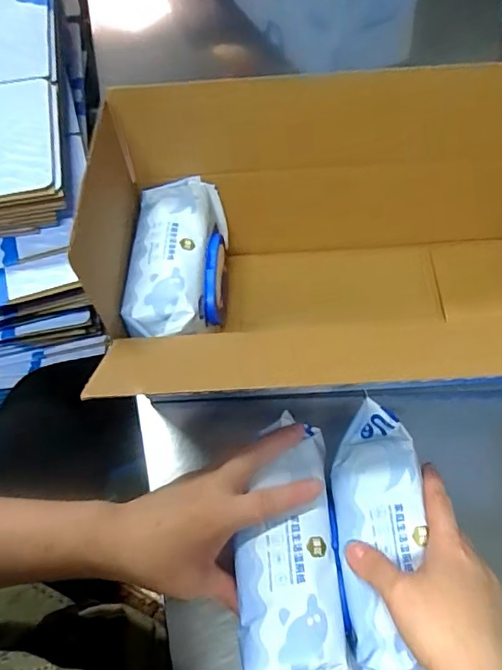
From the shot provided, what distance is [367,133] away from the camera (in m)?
0.511

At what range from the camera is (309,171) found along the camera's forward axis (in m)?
0.549

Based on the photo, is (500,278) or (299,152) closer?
(299,152)

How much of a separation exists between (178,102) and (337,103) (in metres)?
0.140

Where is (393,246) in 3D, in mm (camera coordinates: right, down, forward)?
(170, -100, 623)

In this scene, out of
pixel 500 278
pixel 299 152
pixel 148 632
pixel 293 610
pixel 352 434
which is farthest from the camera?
pixel 500 278

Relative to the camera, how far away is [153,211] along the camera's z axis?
52.3 cm

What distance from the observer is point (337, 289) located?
2.032ft

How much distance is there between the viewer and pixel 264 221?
0.601m

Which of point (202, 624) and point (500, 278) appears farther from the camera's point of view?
point (500, 278)

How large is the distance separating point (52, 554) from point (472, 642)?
261 mm

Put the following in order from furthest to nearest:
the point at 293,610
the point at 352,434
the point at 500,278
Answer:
1. the point at 500,278
2. the point at 352,434
3. the point at 293,610

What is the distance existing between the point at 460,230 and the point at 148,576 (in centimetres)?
48.9

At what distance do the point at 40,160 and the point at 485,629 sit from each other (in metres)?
0.586

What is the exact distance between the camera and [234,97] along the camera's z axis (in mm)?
477

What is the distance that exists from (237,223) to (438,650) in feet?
1.491

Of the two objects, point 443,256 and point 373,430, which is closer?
point 373,430

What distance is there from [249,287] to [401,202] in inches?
7.52

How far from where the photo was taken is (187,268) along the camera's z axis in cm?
48.6

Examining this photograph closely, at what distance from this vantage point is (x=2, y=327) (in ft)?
2.192

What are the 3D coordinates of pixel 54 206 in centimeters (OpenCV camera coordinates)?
(-20.7, -13.4, 59.2)

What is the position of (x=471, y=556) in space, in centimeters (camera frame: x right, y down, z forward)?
(14.0, 14.1, 31.7)

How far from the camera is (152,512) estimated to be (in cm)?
36.3
